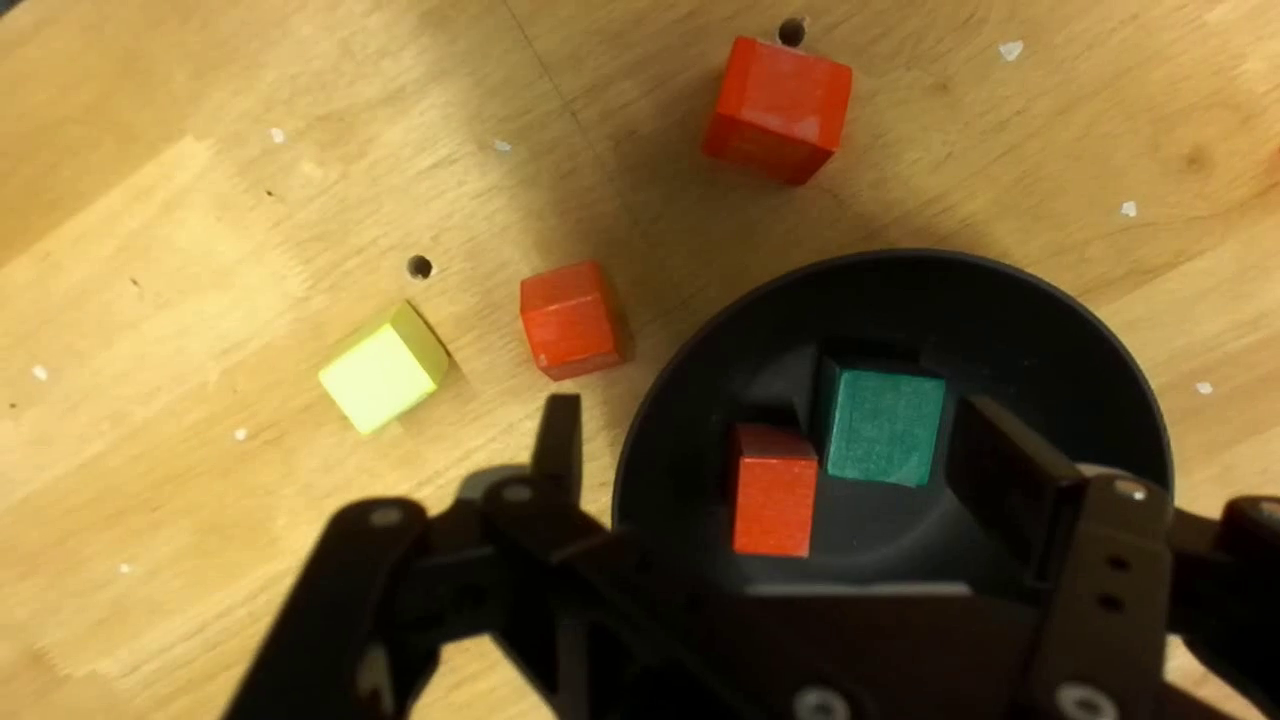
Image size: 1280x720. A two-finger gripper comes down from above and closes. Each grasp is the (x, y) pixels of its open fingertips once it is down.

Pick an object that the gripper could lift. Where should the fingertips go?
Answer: [[310, 318], [488, 406]]

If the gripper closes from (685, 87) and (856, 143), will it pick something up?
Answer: Yes

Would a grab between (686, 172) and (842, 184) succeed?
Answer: No

